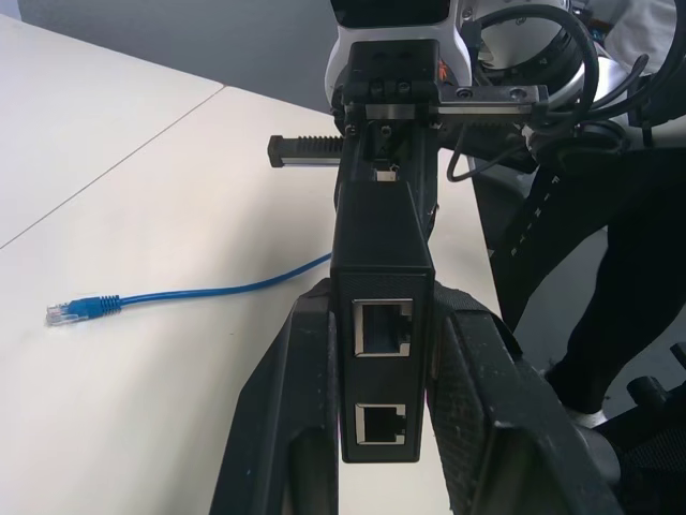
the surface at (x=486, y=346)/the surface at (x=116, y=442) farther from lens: The surface at (x=116, y=442).
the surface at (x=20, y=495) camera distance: 18 cm.
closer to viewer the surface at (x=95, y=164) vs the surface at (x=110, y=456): The surface at (x=110, y=456).
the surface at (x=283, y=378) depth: 6 cm.
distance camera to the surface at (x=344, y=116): 18 cm.
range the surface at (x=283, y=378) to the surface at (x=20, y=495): 20 cm.
